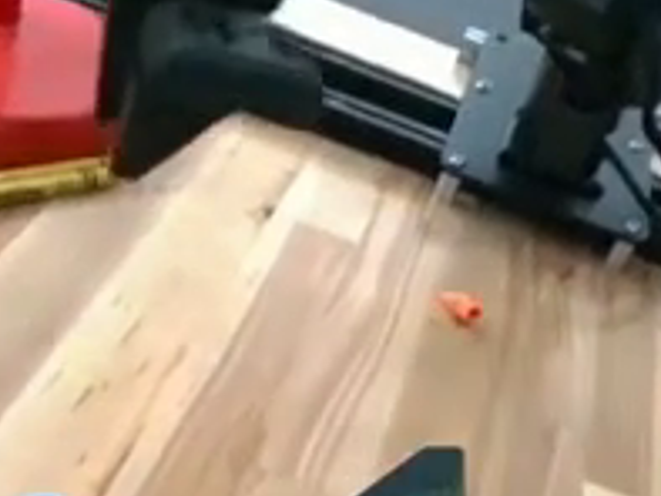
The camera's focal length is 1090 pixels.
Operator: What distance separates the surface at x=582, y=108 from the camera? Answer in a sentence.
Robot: The surface at x=582, y=108 has a depth from the camera of 60.2 centimeters.
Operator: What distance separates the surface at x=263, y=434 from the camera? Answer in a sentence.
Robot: The surface at x=263, y=434 has a depth from the camera of 44.3 centimeters.
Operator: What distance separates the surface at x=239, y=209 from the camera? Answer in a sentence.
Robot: The surface at x=239, y=209 has a depth from the camera of 56.2 centimeters.
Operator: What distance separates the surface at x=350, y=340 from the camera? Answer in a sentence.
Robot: The surface at x=350, y=340 has a depth from the camera of 50.2 centimeters.
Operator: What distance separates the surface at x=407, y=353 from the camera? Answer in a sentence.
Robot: The surface at x=407, y=353 has a depth from the camera of 50.3 centimeters.
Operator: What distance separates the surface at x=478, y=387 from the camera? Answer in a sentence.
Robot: The surface at x=478, y=387 has a depth from the camera of 49.7 centimeters.
